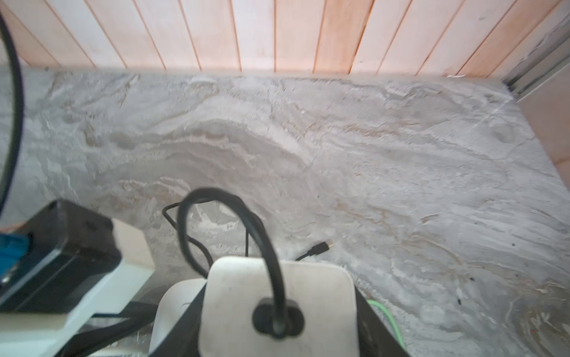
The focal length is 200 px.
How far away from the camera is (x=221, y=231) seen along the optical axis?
9.18 inches

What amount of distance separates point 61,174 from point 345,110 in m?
0.410

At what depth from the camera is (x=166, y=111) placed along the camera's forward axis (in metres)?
0.312

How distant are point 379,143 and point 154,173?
0.310 metres

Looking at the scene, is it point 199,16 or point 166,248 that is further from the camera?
point 199,16

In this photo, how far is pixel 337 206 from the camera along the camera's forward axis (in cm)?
24.3

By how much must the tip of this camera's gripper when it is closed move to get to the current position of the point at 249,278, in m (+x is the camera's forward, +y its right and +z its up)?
(-0.021, -0.007, 0.015)

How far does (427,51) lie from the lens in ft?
1.076

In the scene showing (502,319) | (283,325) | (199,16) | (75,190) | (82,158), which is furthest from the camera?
(199,16)

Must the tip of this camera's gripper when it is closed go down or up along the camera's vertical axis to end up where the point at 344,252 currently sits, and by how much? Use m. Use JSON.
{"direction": "down", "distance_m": 0.030}

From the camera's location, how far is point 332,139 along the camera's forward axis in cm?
28.4

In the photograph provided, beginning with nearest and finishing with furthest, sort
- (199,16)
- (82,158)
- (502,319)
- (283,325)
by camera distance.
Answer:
(283,325), (502,319), (82,158), (199,16)

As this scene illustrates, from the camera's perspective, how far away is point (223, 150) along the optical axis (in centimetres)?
28.1

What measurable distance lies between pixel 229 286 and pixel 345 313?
4.2 cm

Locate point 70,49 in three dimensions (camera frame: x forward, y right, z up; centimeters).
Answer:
(36.7, -37.0, 21.7)

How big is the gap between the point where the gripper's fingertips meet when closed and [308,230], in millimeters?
145

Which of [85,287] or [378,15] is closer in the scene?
[85,287]

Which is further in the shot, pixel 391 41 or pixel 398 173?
pixel 391 41

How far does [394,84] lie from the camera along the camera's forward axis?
0.327 meters

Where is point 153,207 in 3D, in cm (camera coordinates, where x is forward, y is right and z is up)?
(24.8, -14.5, -3.8)

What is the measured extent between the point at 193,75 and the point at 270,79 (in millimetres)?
133

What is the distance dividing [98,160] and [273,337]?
33.0 centimetres

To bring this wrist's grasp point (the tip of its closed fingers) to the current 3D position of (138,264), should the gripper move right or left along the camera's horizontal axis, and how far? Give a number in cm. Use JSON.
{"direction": "left", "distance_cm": 6.2}

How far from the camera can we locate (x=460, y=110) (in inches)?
11.84

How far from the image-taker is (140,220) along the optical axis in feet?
0.790

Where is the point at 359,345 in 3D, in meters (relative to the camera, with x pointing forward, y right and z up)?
(0.066, 0.030, -0.053)

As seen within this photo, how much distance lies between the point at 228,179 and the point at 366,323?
218mm
